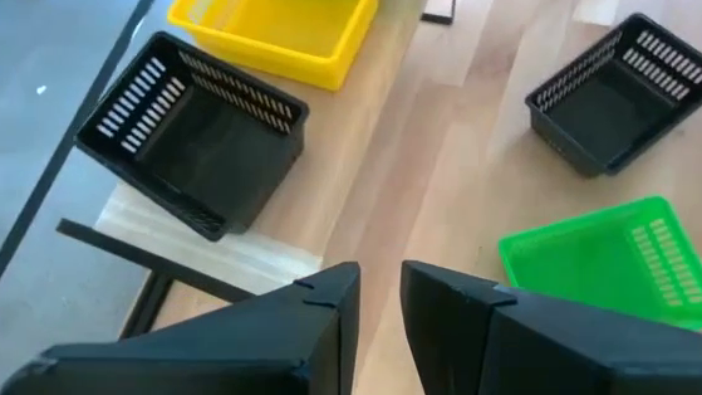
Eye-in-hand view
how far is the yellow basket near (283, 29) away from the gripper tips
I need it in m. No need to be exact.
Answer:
Approximately 0.32 m.
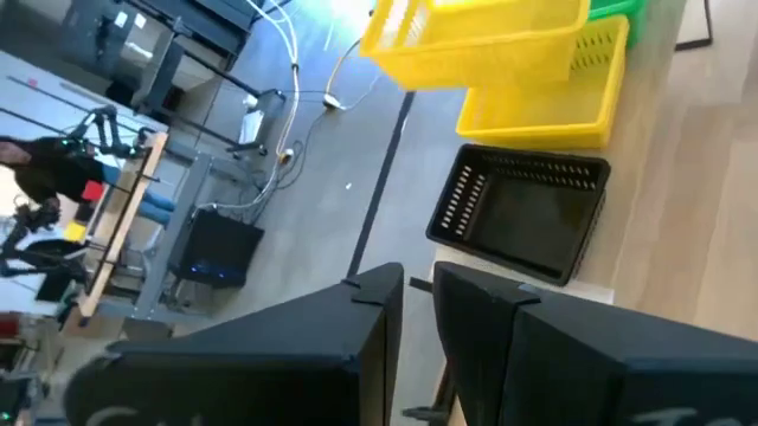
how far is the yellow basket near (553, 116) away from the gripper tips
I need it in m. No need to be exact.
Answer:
Approximately 0.38 m.
